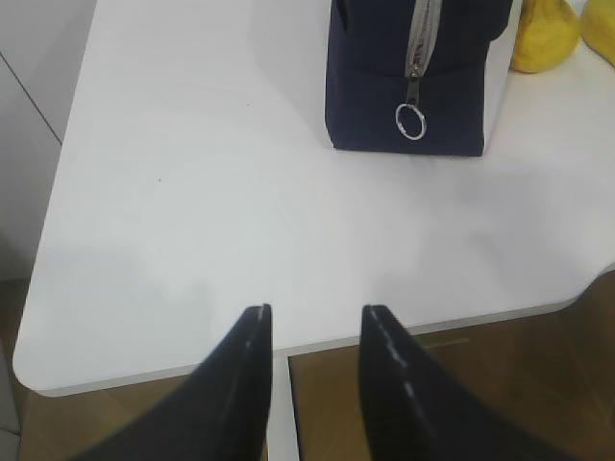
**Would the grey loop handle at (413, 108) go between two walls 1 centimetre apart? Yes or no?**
no

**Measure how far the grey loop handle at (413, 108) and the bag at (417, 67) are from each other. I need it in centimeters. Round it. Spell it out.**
four centimetres

